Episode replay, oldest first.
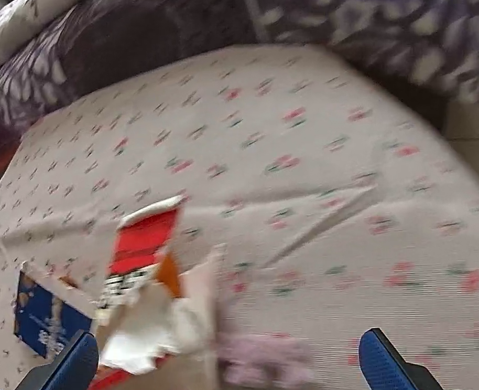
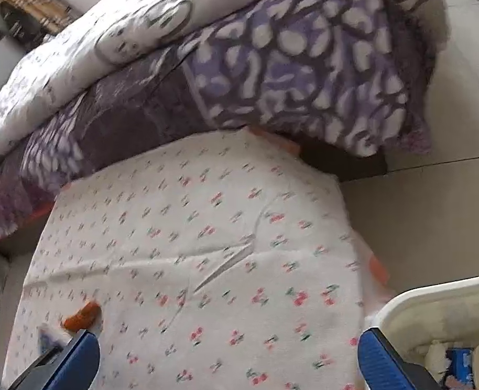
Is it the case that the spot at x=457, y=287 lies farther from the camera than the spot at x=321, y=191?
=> Nope.
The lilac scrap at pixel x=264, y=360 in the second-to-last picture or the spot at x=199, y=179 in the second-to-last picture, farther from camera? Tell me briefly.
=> The spot at x=199, y=179 in the second-to-last picture, I'd say.
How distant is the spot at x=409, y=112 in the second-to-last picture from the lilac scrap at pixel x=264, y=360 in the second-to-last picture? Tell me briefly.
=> Just about 20.1 centimeters.
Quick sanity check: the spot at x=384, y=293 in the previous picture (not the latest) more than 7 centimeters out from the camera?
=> Yep.
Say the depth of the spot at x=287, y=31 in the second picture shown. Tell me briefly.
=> About 35.4 centimeters.
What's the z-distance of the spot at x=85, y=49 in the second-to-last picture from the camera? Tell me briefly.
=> Estimated at 35.1 centimeters.
